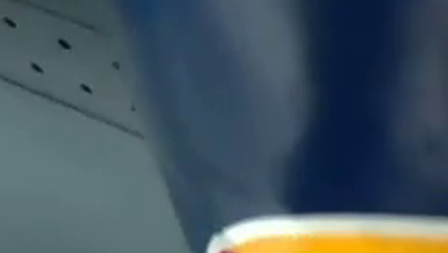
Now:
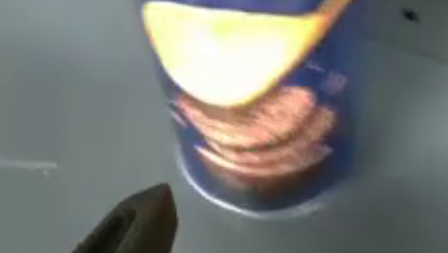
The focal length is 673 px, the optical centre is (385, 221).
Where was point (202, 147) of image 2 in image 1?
out of view
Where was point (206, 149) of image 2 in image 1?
out of view
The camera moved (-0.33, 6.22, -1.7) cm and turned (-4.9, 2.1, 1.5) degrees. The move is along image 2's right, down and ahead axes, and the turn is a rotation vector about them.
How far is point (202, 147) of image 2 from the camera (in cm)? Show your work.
In image 1: out of view, so can't triangulate
Depth ≈ 22.1 cm
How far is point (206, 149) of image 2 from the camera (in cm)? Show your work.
In image 1: out of view, so can't triangulate
Depth ≈ 22.0 cm
